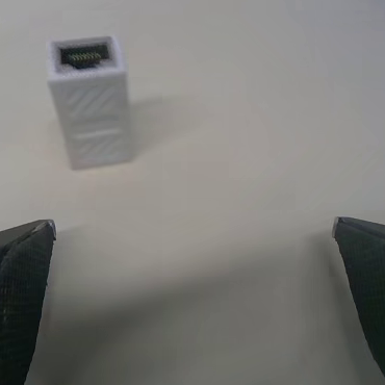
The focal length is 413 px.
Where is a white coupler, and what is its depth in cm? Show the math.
Pixel: (90, 100)
Opposite edges: (83, 38), (97, 167)
Size in the image = sqrt((97 - 83)^2 + (167 - 38)^2) = 130 px
Actual size: about 3.4 cm
Depth = focal length * actual size / size in the image = 413 * 3.4 / 130 = 10.8 cm
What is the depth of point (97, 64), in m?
0.101
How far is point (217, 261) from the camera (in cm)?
10.1
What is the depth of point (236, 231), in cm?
10.6
